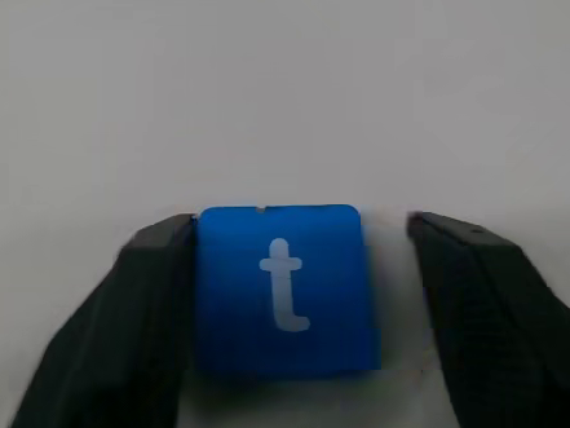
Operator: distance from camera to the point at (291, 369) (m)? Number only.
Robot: 0.09
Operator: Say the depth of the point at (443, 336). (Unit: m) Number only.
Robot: 0.09
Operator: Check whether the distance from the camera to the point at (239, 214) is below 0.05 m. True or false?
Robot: False
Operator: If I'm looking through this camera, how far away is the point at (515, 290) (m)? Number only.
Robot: 0.07
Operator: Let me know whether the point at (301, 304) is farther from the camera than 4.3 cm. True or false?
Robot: True
